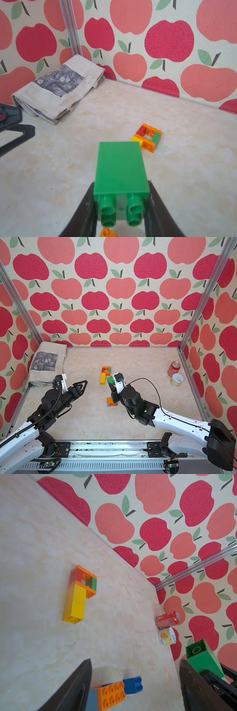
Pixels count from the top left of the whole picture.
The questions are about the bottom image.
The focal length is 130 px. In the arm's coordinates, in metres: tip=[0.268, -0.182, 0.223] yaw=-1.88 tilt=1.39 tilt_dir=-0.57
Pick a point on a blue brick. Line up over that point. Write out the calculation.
Blue brick: at (132, 685)
Going straight down, the gripper lands at: (8, 697)
Offset right in the image ≈ 0.241 m
Offset up in the image ≈ 0.049 m
Image right, in the arm's axes = (cos(yaw), sin(yaw)) = (cos(-1.88), sin(-1.88)) = (-0.304, -0.953)
Image up, in the arm's axes = (-sin(yaw), cos(yaw)) = (0.953, -0.304)
Move = offset right * image right + offset up * image up = 0.241 * (-0.304, -0.953) + 0.049 * (0.953, -0.304) = (-0.027, -0.245) m
New position = tip + move = (0.268, -0.182) + (-0.027, -0.245) = (0.241, -0.427) m
Length of the move = sqrt((-0.027)^2 + (-0.245)^2) = 0.246 m
Already lined up (within 0.02 m)? 0.246 >= 0.02, so no
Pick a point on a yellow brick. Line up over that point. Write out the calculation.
Yellow brick: at (74, 603)
Going straight down, the gripper lands at: (8, 697)
Offset right in the image ≈ 0.022 m
Offset up in the image ≈ 0.157 m
Image right, in the arm's axes = (cos(yaw), sin(yaw)) = (cos(-1.88), sin(-1.88)) = (-0.304, -0.953)
Image up, in the arm's axes = (-sin(yaw), cos(yaw)) = (0.953, -0.304)
Move = offset right * image right + offset up * image up = 0.022 * (-0.304, -0.953) + 0.157 * (0.953, -0.304) = (0.143, -0.069) m
New position = tip + move = (0.268, -0.182) + (0.143, -0.069) = (0.411, -0.251) m
Length of the move = sqrt(0.143^2 + (-0.069)^2) = 0.159 m
Already lined up (within 0.02 m)? 0.159 >= 0.02, so no
